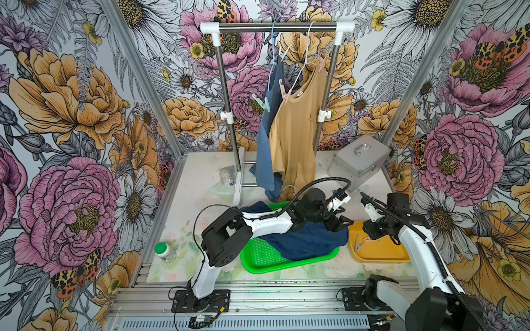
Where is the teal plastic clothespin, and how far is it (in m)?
(265, 105), 0.630 m
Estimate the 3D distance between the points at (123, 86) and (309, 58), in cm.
74.5
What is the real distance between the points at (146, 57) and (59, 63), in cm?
35.9
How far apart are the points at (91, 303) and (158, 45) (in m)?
0.943
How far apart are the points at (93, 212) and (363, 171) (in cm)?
103.8
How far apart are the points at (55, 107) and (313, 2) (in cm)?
85.3
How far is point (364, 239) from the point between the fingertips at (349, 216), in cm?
18.6
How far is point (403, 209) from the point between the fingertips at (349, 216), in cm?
19.5
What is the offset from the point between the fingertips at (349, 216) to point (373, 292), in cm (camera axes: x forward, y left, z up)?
-12.0, -3.2, -21.7
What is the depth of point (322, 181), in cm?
61.6
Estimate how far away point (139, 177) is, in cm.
90.3
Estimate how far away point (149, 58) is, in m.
0.873
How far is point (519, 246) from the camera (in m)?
0.571
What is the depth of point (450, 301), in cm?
41.7
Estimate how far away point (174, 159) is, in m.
1.235
